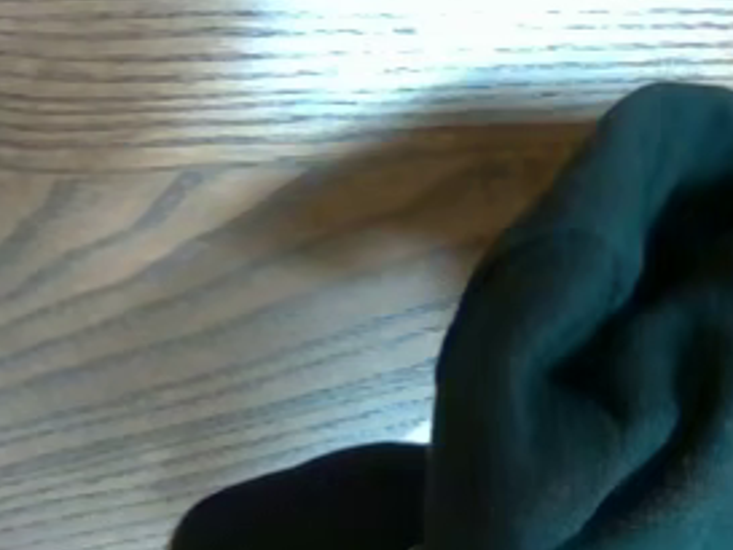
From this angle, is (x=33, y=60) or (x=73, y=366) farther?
(x=73, y=366)

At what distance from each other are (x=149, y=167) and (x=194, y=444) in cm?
8.0

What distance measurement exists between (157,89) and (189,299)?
0.184 ft

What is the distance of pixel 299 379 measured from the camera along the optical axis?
25.5 cm

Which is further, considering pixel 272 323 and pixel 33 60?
pixel 272 323

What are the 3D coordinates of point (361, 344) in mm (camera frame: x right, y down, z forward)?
(-1, 20, 254)

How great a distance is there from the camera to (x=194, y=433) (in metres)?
0.256

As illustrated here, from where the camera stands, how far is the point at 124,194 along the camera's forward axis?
0.779ft

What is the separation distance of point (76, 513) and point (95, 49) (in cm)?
12.9

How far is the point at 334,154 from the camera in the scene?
240mm

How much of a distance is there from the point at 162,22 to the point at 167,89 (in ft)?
0.054

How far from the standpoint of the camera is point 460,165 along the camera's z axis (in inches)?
9.57

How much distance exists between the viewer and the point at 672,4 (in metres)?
0.237

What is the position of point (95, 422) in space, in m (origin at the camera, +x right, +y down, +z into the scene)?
(-0.074, 0.041, 0.253)

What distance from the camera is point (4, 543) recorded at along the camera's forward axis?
10.22 inches

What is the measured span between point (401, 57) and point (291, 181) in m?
0.044

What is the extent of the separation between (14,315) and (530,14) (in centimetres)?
16.0

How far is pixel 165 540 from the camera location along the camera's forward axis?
0.865 ft

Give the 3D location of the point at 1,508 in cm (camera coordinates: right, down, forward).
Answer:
(-10.1, 6.6, 25.7)

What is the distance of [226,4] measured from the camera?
0.746 ft
